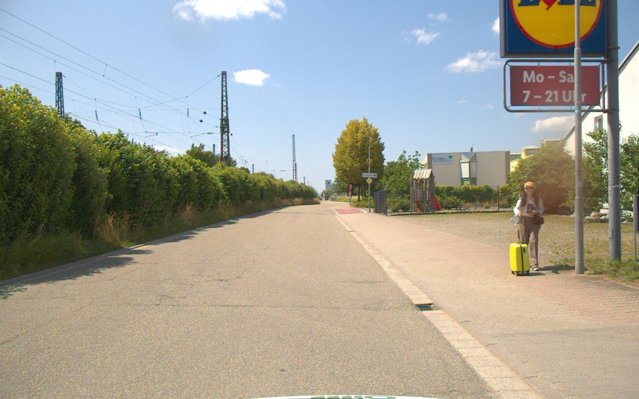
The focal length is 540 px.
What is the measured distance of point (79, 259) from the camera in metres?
12.1

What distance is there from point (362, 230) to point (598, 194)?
9525 millimetres

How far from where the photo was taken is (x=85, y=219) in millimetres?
14413

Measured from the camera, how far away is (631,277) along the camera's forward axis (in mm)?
8480

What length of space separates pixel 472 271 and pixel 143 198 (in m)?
13.3

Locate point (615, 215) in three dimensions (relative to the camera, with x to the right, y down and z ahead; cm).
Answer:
(537, 34, 994)

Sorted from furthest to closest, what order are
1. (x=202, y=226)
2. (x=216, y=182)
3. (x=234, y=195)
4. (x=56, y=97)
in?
(x=56, y=97)
(x=234, y=195)
(x=216, y=182)
(x=202, y=226)

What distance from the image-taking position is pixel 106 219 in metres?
15.3

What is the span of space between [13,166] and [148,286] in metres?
4.43

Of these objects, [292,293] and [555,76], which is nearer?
[292,293]

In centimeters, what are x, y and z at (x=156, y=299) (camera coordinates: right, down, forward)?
(-245, 144, 784)

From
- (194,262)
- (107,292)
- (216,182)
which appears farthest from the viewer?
(216,182)

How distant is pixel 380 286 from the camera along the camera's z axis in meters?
9.10

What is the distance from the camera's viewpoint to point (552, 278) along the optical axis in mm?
9064

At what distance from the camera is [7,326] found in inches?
241

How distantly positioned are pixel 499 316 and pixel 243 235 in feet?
47.2

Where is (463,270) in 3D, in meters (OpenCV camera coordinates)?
(2.66, 1.36, 10.33)

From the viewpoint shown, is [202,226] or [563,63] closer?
[563,63]

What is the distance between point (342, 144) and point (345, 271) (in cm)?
6440

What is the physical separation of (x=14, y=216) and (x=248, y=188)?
113 ft

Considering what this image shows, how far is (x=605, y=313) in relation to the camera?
257 inches

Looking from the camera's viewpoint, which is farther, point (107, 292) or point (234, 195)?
point (234, 195)

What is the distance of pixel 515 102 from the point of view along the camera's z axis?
9.85 meters
